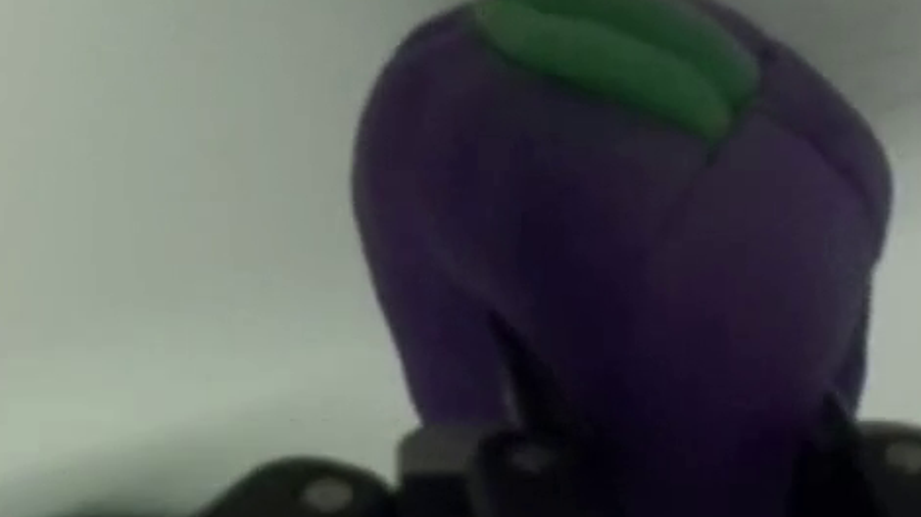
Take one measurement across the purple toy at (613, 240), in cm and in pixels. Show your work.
True size ≈ 6.1 cm
Edge pixels: (386, 66), (826, 404)
Apparent size = sqrt((826 - 386)^2 + (404 - 66)^2) = 555 px
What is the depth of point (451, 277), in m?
0.16
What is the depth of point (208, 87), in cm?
23.3
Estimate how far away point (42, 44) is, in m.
0.23
